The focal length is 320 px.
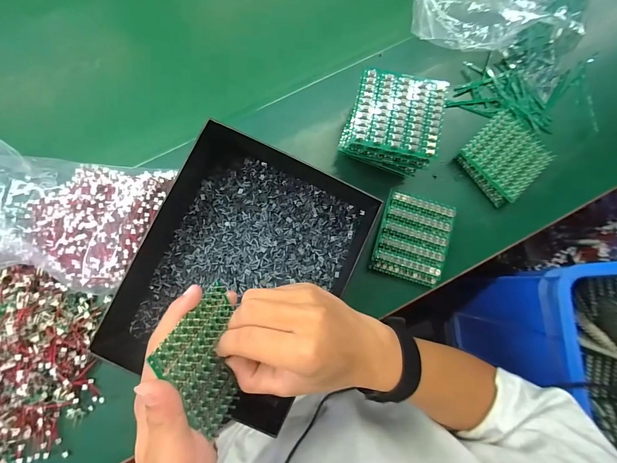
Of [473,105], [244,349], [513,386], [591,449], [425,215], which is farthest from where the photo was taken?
[473,105]

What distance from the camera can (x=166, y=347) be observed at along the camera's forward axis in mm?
199

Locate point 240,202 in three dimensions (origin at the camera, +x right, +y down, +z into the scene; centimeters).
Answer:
(-7.3, -3.1, 33.6)

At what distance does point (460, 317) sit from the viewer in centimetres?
73.4

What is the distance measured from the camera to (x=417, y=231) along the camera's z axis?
1.211ft

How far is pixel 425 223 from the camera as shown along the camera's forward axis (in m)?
0.370

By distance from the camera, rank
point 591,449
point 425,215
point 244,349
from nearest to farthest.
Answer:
point 244,349, point 591,449, point 425,215

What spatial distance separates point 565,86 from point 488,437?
438mm

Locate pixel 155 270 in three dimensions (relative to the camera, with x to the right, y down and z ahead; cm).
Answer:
(-15.9, 4.0, 32.8)

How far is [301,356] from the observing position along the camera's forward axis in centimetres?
19.5

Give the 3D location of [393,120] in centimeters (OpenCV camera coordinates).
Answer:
(8.5, -11.2, 31.7)

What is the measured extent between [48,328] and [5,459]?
14.6 centimetres

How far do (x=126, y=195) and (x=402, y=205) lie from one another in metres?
0.302

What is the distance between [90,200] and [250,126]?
0.206 meters

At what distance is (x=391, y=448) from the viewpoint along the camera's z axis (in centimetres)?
30.9

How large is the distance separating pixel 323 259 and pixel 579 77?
0.427 meters

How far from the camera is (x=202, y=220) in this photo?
0.335 meters

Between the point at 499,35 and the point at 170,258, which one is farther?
the point at 499,35

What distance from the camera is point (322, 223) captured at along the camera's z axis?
340 millimetres

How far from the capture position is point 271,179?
0.343 metres

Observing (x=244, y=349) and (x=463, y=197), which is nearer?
(x=244, y=349)

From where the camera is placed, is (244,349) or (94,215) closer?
(244,349)

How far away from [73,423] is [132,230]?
8.87 inches
